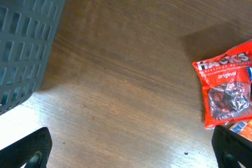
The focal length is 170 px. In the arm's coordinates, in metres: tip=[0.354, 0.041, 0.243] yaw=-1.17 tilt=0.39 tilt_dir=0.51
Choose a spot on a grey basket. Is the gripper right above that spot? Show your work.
Grey basket: pixel (5, 46)
Spot straight below the gripper: (138, 85)
Error right in the picture ≈ -0.166 m
Error up in the picture ≈ 0.063 m
Picture right, in the arm's axes = (cos(yaw), sin(yaw)) = (cos(-1.17), sin(-1.17)) = (0.390, -0.921)
Picture up, in the arm's axes = (-sin(yaw), cos(yaw)) = (0.921, 0.390)
Move = error right × picture right + error up × picture up = -0.166 × (0.390, -0.921) + 0.063 × (0.921, 0.390) = (-0.007, 0.177) m
New position = tip + move = (0.354, 0.041) + (-0.007, 0.177) = (0.347, 0.218) m
Distance to move = √((-0.007)² + 0.177²) = 0.177 m
Lined up (within 0.02 m)? 0.177 ≥ 0.02, so no
